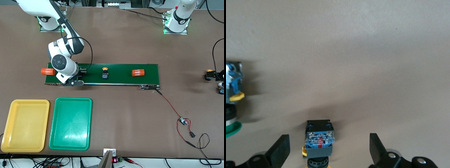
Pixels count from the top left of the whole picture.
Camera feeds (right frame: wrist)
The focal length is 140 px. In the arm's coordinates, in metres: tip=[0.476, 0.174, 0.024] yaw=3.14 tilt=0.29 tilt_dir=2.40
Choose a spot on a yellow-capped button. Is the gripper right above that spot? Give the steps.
Yellow-capped button: pixel (319, 138)
Where the gripper would land: (329, 132)
Gap right in the picture ~ -0.013 m
Gap up in the picture ~ -0.006 m
Picture right, in the arm's axes = (cos(yaw), sin(yaw)) = (cos(3.14), sin(3.14)) = (-1.000, 0.002)
Picture up, in the arm's axes = (-sin(yaw), cos(yaw)) = (-0.002, -1.000)
Move = gap right * picture right + gap up * picture up = -0.013 * (-1.000, 0.002) + (-0.006) * (-0.002, -1.000) = (0.013, 0.006) m
New position = tip + move = (0.476, 0.174) + (0.013, 0.006) = (0.489, 0.180) m
Length of the move = sqrt(0.013**2 + 0.006**2) = 0.014 m
Lined up (within 0.02 m)? 0.014 < 0.02, so yes
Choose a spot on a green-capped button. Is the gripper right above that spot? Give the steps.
Green-capped button: pixel (232, 105)
Where the gripper would land: (329, 132)
Gap right in the picture ~ -0.101 m
Gap up in the picture ~ 0.049 m
Picture right, in the arm's axes = (cos(yaw), sin(yaw)) = (cos(3.14), sin(3.14)) = (-1.000, 0.002)
Picture up, in the arm's axes = (-sin(yaw), cos(yaw)) = (-0.002, -1.000)
Move = gap right * picture right + gap up * picture up = -0.101 * (-1.000, 0.002) + 0.049 * (-0.002, -1.000) = (0.101, -0.049) m
New position = tip + move = (0.476, 0.174) + (0.101, -0.049) = (0.577, 0.125) m
Length of the move = sqrt(0.101**2 + (-0.049)**2) = 0.112 m
Lined up (within 0.02 m)? 0.112 >= 0.02, so no
